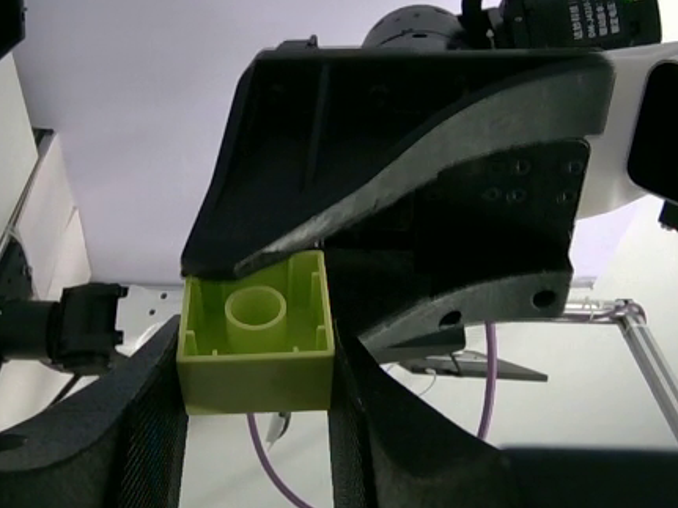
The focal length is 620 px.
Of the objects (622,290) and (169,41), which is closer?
(169,41)

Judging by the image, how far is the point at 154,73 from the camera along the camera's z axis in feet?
2.346

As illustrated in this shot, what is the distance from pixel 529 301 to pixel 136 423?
5.45 inches

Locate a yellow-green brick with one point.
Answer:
(257, 334)

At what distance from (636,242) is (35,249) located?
96.0cm

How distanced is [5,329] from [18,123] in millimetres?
240

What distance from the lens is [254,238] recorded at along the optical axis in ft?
0.400

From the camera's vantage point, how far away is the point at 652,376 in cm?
100.2

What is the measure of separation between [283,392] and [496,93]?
0.275 feet

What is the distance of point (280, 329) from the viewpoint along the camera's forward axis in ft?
0.428

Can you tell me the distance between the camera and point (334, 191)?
0.433 feet

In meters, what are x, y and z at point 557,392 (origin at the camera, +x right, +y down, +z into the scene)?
(0.504, 0.321, 1.471)

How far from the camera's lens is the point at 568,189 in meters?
0.185

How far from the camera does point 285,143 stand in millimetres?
144

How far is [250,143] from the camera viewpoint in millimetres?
144

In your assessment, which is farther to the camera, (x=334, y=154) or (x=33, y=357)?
(x=33, y=357)

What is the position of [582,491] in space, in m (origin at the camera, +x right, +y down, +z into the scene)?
(0.013, 0.013, 0.034)

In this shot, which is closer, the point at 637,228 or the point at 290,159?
the point at 290,159
